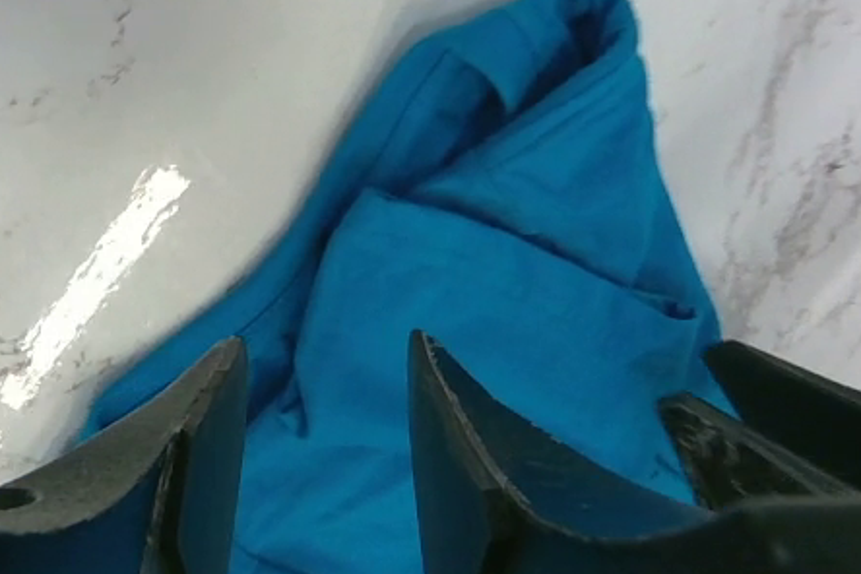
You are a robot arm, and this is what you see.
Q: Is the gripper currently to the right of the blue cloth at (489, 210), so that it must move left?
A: nope
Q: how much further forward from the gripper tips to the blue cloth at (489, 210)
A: 7.4 cm
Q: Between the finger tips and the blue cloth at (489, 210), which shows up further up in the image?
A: the blue cloth at (489, 210)
